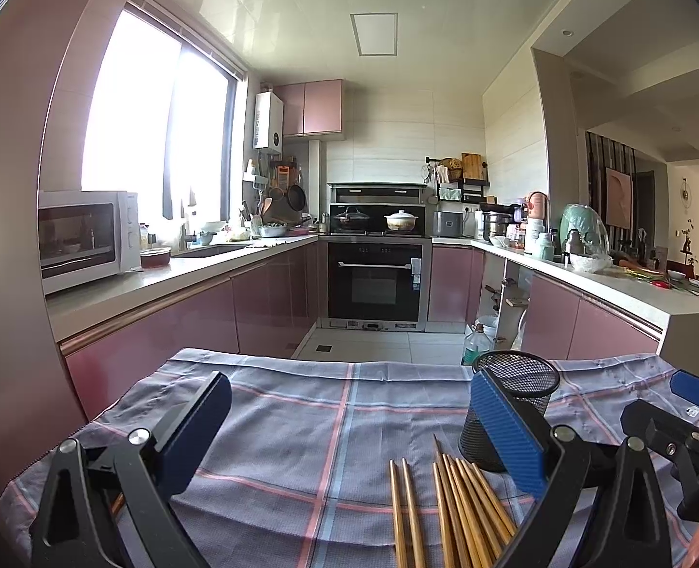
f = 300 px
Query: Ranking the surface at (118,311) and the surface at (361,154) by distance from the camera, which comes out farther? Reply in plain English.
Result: The surface at (361,154) is further.
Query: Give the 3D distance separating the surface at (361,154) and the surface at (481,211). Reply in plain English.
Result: It comes to 4.2 ft.
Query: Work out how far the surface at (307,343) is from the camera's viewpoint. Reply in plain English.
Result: It's 7.3 ft away.
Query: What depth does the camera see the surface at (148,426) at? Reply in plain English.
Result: The depth is 0.8 ft.
